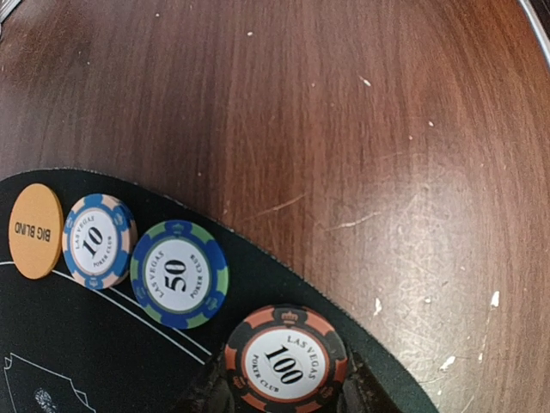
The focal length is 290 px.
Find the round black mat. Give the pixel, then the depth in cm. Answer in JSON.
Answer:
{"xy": [78, 345], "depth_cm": 10.5}

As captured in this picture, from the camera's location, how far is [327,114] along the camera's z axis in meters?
0.109

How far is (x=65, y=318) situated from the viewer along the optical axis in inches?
4.19

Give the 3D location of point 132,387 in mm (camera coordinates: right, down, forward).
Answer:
(-66, 76, 101)

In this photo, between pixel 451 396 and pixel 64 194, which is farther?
pixel 64 194

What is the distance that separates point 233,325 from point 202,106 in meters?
0.089

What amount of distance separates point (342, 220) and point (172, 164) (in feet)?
0.234

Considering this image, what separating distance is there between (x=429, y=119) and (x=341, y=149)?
4.1cm

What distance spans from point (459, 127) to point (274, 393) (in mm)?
122

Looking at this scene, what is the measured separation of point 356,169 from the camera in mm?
105

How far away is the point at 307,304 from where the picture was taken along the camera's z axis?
99 millimetres

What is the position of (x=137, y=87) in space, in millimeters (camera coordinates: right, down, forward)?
(-70, -62, 118)

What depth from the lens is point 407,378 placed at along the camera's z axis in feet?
0.303

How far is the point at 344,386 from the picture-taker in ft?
0.242

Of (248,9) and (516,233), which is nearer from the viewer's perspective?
(516,233)

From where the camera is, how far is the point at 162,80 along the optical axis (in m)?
0.117

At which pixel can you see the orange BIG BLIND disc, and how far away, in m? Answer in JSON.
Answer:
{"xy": [37, 231], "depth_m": 0.109}

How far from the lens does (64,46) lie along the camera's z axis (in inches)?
5.11
